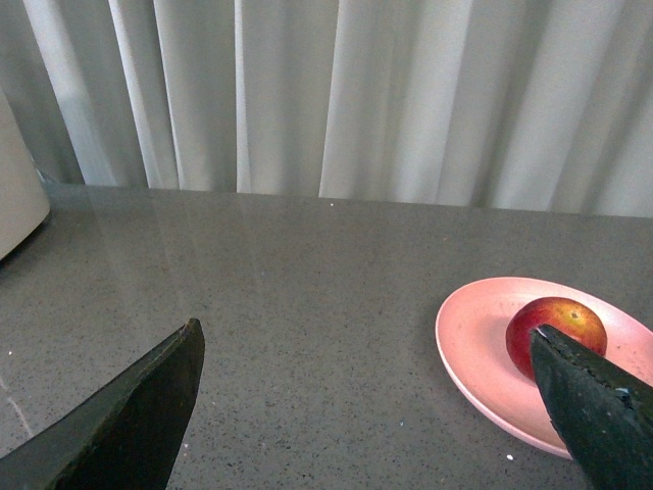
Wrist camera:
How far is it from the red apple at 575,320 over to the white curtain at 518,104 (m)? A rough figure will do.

approximately 0.41 metres

